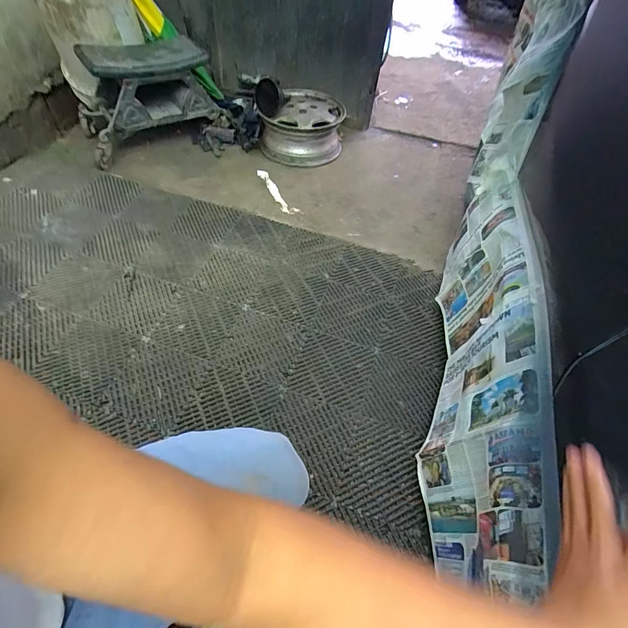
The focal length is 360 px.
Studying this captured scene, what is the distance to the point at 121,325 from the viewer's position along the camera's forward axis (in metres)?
0.988

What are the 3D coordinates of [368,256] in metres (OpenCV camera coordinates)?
(0.189, -0.199, 1.234)

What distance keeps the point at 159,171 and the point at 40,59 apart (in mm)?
727

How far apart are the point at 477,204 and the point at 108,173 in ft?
4.459

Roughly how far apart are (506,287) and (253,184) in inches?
41.49

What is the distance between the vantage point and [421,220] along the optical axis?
4.489 feet

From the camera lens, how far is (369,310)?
3.565 feet

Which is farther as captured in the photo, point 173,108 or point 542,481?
point 173,108

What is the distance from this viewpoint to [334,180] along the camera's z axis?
149.4 centimetres

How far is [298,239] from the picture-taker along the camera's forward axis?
1269mm

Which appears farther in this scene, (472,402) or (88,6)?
(88,6)

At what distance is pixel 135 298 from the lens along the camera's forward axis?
105.8cm

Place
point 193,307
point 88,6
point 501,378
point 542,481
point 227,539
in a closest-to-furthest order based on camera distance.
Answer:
point 227,539
point 542,481
point 501,378
point 193,307
point 88,6

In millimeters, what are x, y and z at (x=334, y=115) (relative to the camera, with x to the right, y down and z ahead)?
(90, -855, 1535)

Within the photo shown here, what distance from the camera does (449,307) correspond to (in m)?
0.963

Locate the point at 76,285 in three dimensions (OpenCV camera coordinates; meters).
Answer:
(-0.707, -0.084, 1.061)

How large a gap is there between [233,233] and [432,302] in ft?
2.380

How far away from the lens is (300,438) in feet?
2.749

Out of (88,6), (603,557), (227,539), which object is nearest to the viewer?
(227,539)

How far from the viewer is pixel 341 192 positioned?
1.434 metres

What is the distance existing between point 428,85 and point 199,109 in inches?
52.62

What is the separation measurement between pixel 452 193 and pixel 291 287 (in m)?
0.879

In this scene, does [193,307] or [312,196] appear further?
[312,196]
